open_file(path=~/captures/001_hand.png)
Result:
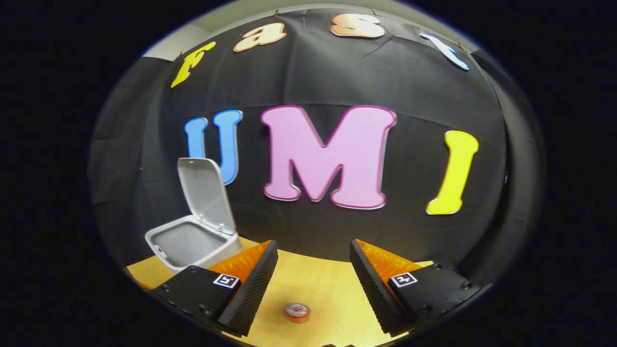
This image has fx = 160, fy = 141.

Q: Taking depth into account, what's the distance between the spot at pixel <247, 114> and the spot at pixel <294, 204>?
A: ~35.8 cm
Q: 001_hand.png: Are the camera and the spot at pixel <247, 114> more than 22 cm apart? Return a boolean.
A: true
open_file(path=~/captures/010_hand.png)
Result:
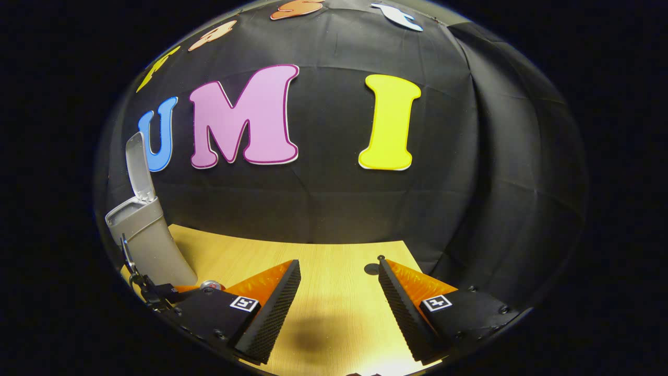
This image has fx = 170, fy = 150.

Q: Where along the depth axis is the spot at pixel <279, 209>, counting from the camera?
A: ~48.0 cm
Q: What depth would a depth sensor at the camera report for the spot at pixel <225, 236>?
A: ~54.1 cm
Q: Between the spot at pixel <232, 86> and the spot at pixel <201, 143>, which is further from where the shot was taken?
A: the spot at pixel <201, 143>
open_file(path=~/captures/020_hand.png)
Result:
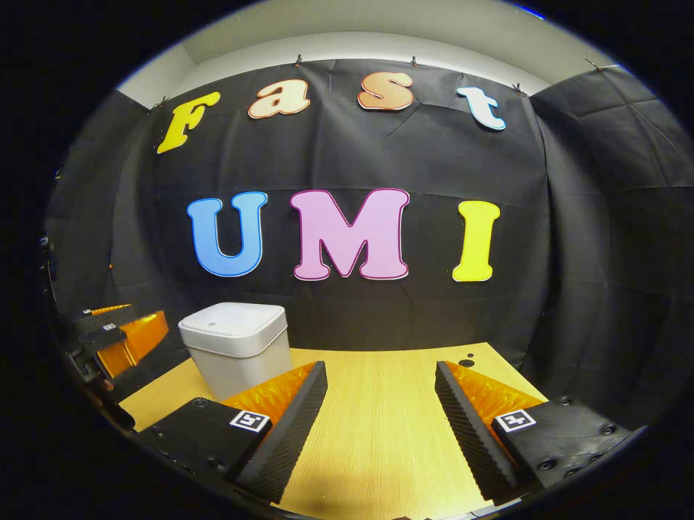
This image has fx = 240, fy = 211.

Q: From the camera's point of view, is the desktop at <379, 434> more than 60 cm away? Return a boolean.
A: false
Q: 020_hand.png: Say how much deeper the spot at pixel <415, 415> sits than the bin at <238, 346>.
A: ~7.3 cm
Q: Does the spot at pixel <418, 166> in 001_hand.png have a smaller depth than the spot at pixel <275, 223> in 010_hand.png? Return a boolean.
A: true
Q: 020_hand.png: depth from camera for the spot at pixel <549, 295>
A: ~67.8 cm
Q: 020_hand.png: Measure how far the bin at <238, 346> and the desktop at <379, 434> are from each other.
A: ~36.2 cm
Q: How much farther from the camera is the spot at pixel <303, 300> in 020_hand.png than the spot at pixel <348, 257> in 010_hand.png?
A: 26.4 cm
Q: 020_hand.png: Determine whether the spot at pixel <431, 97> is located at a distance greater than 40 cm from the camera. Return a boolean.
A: true
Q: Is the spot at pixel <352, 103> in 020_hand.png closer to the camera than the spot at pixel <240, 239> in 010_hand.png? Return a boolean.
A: false
